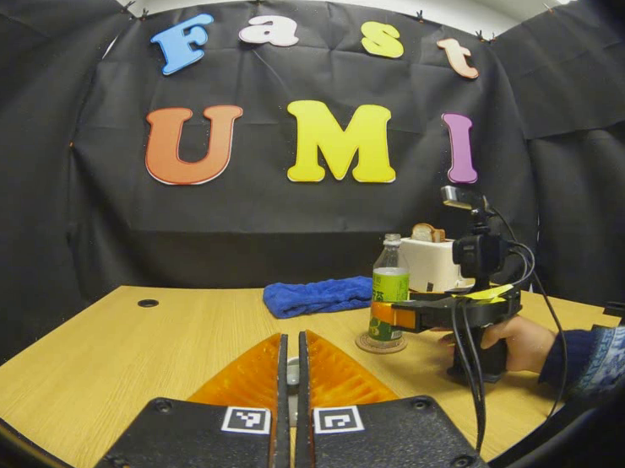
Need to know the nearer one: the point at (x=414, y=105) or the point at (x=145, y=219).
=> That would be the point at (x=145, y=219).
Camera distance of the point at (x=405, y=209) (metres)? A rough figure will do.
=> Roughly 0.80m.
Estimate the distance from the camera to the point at (x=402, y=214). (Unit: metres) A rough figure will do.
=> It's about 0.79m away.
Can you see whether the point at (x=263, y=78) or the point at (x=166, y=407) is farther from the camera?
=> The point at (x=263, y=78) is further away.
Give the 3D distance separating the point at (x=405, y=209) and the point at (x=166, y=407). (Unit: metres) A rough figure will do.
=> About 0.82m.
How far does the point at (x=414, y=105) sit from the point at (x=402, y=214) (metres)? A rough figure will do.
=> About 0.46m apart.
